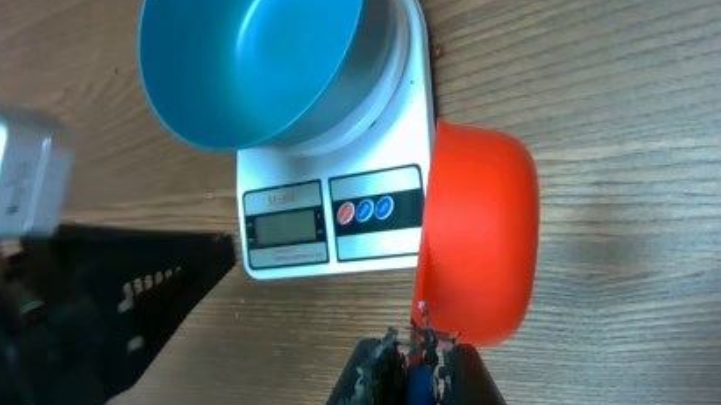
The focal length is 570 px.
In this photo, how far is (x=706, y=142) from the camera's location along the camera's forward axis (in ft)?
0.922

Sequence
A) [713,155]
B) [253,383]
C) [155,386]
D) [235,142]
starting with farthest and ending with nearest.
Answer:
[155,386] → [253,383] → [235,142] → [713,155]

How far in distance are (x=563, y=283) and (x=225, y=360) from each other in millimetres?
254

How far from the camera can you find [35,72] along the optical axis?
1.990 feet

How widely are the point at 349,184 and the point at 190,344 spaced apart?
0.620 ft

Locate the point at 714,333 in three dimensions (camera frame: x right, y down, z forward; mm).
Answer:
(180, 68, 272)

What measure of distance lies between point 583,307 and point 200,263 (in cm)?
20.2

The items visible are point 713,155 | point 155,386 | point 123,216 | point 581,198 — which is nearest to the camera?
point 713,155

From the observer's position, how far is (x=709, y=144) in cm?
28.0

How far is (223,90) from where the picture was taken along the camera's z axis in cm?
39.2

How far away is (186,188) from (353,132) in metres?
0.181

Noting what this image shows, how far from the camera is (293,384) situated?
40.4cm

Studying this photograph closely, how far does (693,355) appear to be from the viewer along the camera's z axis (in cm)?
27.6

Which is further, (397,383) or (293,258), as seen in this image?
(293,258)

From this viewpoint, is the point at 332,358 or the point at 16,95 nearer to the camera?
the point at 332,358

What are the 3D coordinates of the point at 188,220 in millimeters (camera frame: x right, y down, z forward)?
(-133, 13, 472)

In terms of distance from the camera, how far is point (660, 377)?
0.284 m

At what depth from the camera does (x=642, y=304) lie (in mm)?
291

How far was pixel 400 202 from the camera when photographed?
353 millimetres

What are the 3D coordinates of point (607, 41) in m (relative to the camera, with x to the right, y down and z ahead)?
(0.145, -0.095, 0.313)

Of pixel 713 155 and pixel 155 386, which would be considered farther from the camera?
pixel 155 386

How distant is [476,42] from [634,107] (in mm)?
109

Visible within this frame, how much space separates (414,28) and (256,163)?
14.6 centimetres
